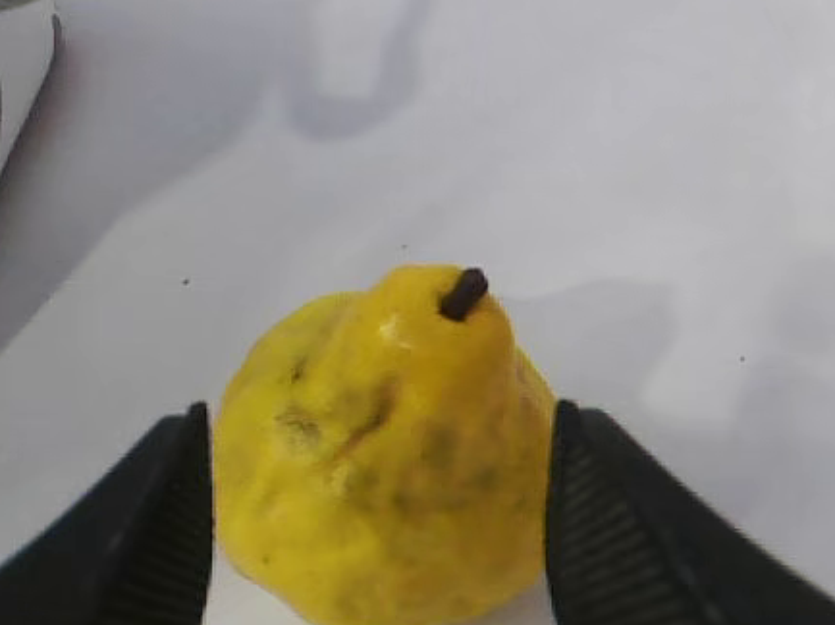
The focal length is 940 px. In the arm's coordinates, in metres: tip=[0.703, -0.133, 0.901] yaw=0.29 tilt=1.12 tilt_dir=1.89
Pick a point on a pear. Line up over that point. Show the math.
Pear: at (384, 452)
Going straight down, the gripper lands at: (394, 614)
Error right in the image ~ 0.000 m
Error up in the image ~ 0.017 m
Image right, in the arm's axes = (cos(yaw), sin(yaw)) = (cos(0.29), sin(0.29)) = (0.958, 0.286)
Image up, in the arm's axes = (-sin(yaw), cos(yaw)) = (-0.286, 0.958)
Move = error right * image right + error up * image up = 0.000 * (0.958, 0.286) + 0.017 * (-0.286, 0.958) = (-0.005, 0.016) m
Target = tip + move = (0.703, -0.133) + (-0.005, 0.016) = (0.698, -0.117) m
Length of the move = sqrt((-0.005)**2 + 0.016**2) = 0.017 m
Already lined up (within 0.02 m)? 0.017 < 0.02, so yes
